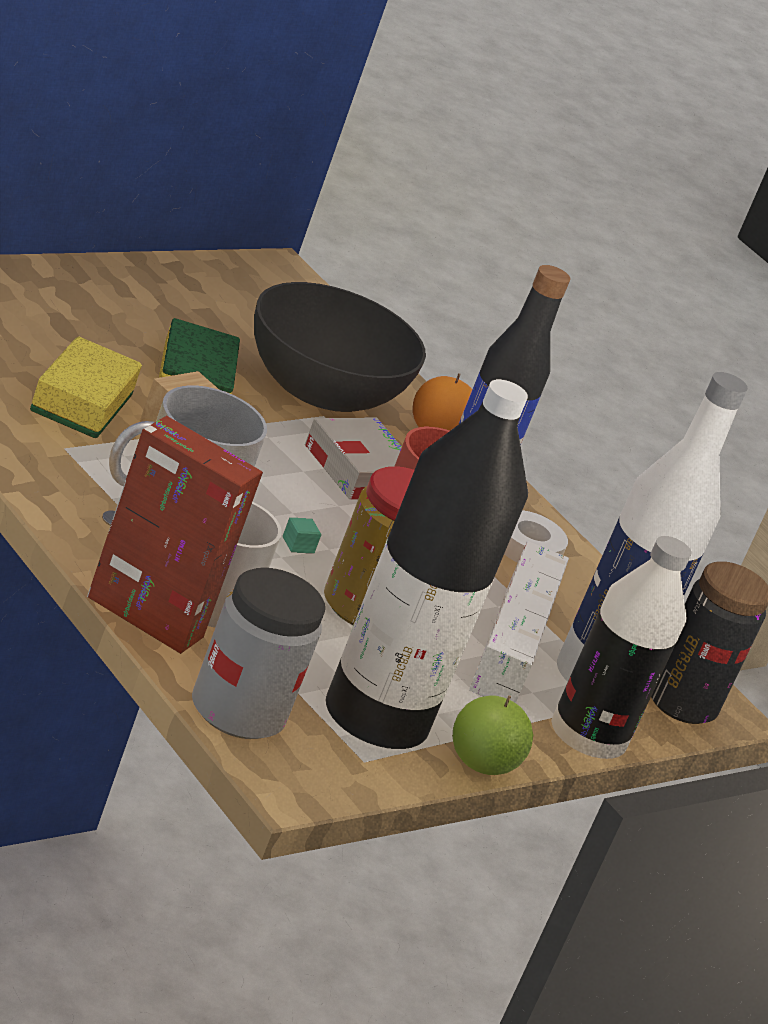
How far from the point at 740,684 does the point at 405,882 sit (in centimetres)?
83.9

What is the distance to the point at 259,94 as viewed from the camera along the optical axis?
2762 mm

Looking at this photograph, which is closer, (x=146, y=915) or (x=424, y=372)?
(x=146, y=915)

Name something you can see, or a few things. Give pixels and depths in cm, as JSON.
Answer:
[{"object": "bottle", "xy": [433, 576], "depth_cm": 213.4}, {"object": "box", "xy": [352, 450], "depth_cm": 253.5}]

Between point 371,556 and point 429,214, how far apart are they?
112.44 inches

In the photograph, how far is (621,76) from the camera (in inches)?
237.63

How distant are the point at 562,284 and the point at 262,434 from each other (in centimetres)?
31.9

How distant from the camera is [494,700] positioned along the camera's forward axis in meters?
2.216

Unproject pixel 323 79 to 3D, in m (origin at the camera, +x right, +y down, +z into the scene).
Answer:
(-0.060, -0.431, 2.799)

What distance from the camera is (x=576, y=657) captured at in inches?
93.47

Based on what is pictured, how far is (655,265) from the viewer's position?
5.246 m

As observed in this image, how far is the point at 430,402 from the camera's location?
8.652ft

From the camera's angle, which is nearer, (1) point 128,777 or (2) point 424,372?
(1) point 128,777

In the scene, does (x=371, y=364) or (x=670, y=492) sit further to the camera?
(x=371, y=364)

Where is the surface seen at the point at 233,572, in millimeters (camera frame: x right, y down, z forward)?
(-121, 49, 2252)

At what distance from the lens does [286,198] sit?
286.9cm

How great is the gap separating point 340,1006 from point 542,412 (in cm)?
160.6

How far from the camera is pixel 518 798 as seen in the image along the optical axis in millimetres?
2243
